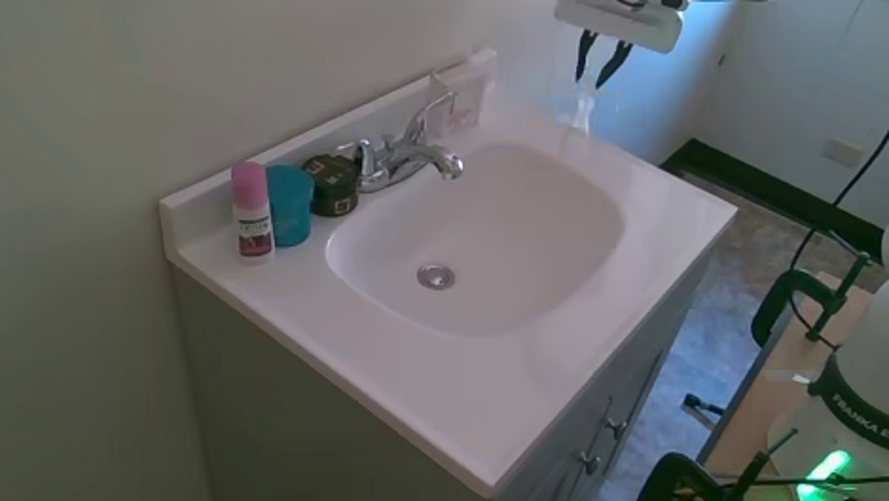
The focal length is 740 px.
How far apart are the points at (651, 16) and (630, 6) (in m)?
0.042
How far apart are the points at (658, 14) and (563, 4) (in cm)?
14.1
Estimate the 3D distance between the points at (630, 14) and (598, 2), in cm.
5.2
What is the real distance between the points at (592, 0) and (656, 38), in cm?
11.7
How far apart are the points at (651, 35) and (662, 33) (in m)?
0.017
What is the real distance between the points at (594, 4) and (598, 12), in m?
0.013
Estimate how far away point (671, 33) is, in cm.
112.7
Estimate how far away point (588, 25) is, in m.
1.143
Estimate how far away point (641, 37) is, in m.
1.143
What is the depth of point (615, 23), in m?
1.134
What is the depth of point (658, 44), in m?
1.148
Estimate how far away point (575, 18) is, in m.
1.137
